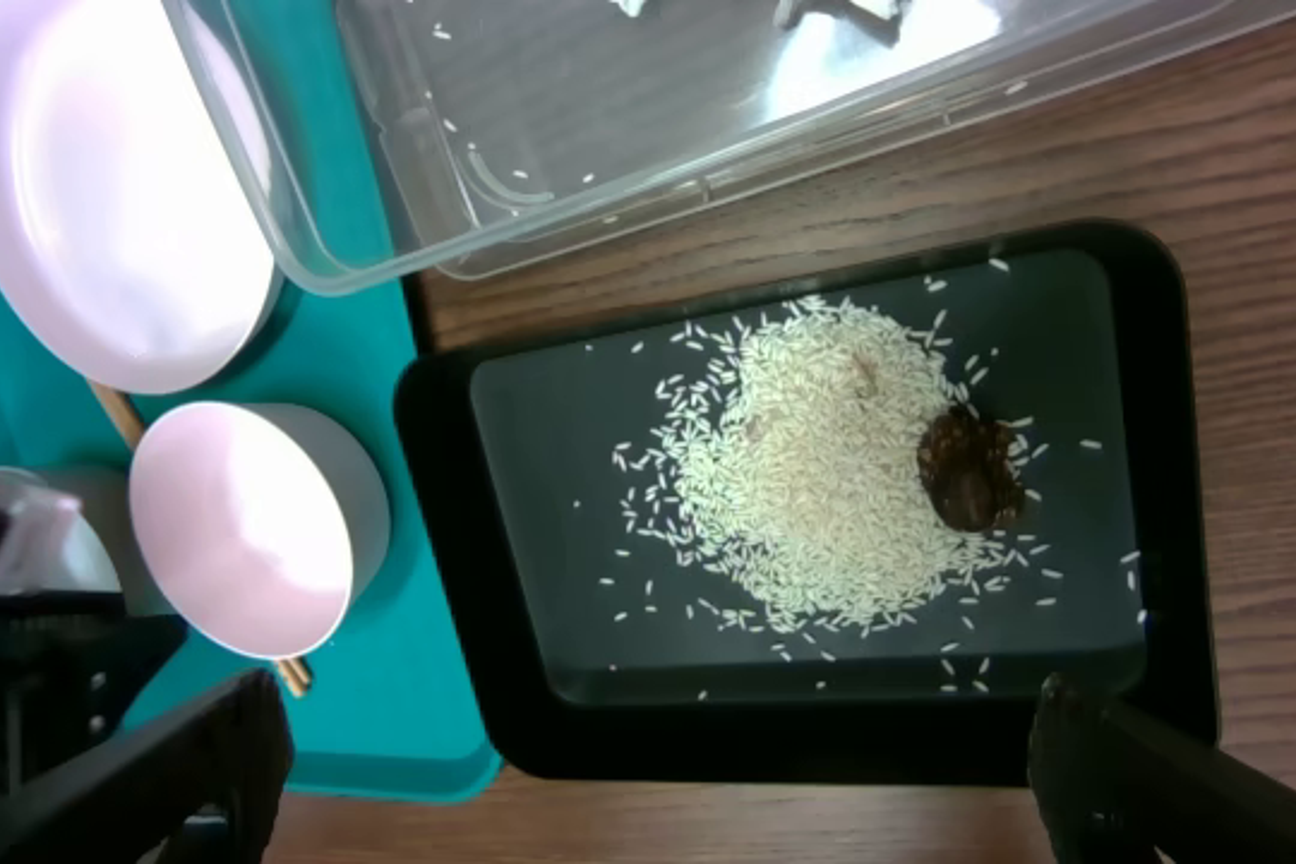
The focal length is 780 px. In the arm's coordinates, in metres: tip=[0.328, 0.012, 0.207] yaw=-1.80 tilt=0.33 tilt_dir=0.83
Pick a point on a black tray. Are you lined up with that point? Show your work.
Black tray: at (531, 404)
Going straight down, the gripper lands at: (820, 377)
Offset right in the picture ≈ -0.120 m
Offset up in the picture ≈ -0.020 m
Picture right, in the arm's axes = (cos(yaw), sin(yaw)) = (cos(-1.80), sin(-1.80)) = (-0.227, -0.974)
Picture up, in the arm's axes = (-sin(yaw), cos(yaw)) = (0.974, -0.227)
Move = offset right * picture right + offset up * picture up = -0.120 * (-0.227, -0.974) + (-0.020) * (0.974, -0.227) = (0.008, 0.121) m
New position = tip + move = (0.328, 0.012) + (0.008, 0.121) = (0.336, 0.133) m
Distance to move = sqrt(0.008^2 + 0.121^2) = 0.121 m
Lined up (within 0.02 m)? 0.121 >= 0.02, so no
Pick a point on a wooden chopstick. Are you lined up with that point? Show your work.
Wooden chopstick: at (116, 404)
Going straight down, the gripper lands at: (820, 377)
Offset right in the picture ≈ -0.354 m
Offset up in the picture ≈ -0.035 m
Picture right, in the arm's axes = (cos(yaw), sin(yaw)) = (cos(-1.80), sin(-1.80)) = (-0.227, -0.974)
Picture up, in the arm's axes = (-sin(yaw), cos(yaw)) = (0.974, -0.227)
Move = offset right * picture right + offset up * picture up = -0.354 * (-0.227, -0.974) + (-0.035) * (0.974, -0.227) = (0.046, 0.353) m
New position = tip + move = (0.328, 0.012) + (0.046, 0.353) = (0.374, 0.365) m
Distance to move = sqrt(0.046^2 + 0.353^2) = 0.356 m
Lined up (within 0.02 m)? 0.356 >= 0.02, so no
